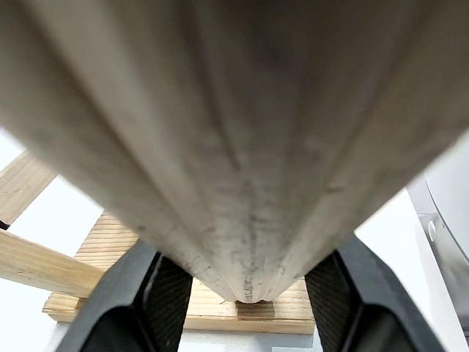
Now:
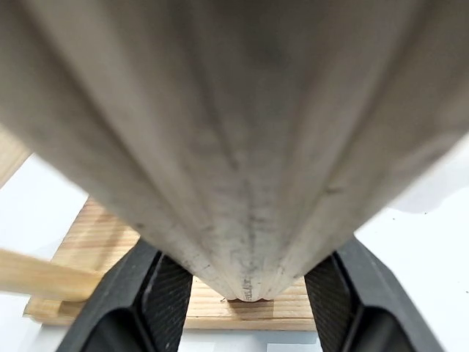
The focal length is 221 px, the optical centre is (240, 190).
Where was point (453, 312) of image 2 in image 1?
hidden
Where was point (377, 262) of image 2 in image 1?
on the gripper
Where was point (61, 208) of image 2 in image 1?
[43, 211]
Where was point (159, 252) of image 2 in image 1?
on the gripper
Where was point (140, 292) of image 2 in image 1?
on the gripper
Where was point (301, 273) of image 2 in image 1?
on the gripper
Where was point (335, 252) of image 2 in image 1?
on the gripper
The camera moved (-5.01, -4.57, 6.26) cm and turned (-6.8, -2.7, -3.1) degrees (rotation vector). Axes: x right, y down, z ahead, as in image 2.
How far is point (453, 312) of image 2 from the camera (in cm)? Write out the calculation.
Match in image 1: hidden, so can't triangulate
Depth by eye ≈ 16.2 cm
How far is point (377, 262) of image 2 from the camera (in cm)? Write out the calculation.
Match in image 1: it moves with the camera, so can't triangulate
Depth by eye ≈ 6.3 cm
